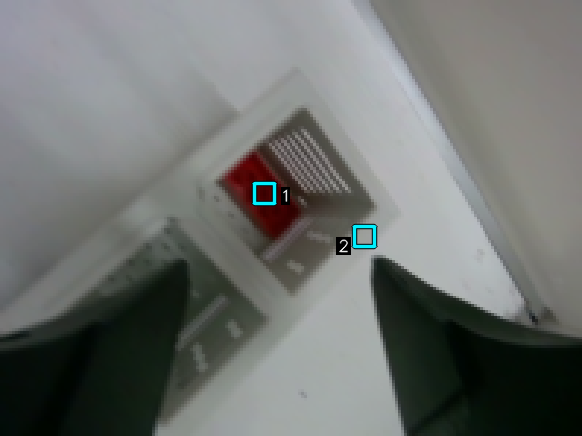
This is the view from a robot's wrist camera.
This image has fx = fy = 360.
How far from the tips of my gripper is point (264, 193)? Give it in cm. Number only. 13
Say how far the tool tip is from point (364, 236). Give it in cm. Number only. 8
